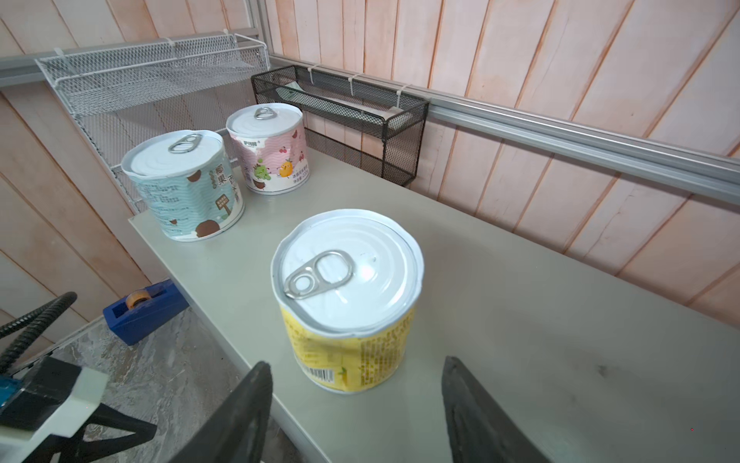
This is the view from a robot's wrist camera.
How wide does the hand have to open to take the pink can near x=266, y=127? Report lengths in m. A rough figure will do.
0.06
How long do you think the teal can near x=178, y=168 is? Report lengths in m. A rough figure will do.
0.10
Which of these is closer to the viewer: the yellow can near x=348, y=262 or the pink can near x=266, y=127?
yellow can
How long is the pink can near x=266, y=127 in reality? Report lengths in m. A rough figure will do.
0.09
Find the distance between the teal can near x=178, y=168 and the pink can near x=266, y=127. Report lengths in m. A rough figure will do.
0.08
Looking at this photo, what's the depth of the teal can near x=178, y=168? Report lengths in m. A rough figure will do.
0.20
